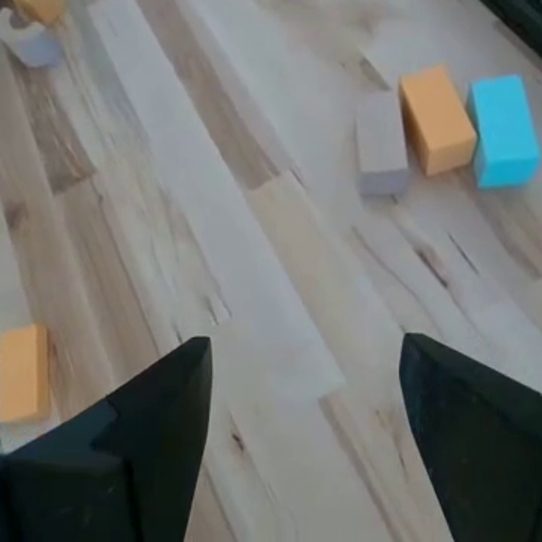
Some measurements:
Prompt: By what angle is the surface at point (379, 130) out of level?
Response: Roughly 3 degrees.

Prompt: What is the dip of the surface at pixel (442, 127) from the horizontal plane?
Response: Roughly 0 degrees.

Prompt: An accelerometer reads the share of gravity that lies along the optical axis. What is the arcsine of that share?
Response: Roughly 66 degrees.

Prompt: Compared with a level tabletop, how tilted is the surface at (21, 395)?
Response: Roughly 0 degrees.

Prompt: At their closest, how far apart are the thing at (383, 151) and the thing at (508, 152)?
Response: Roughly 0.038 m.

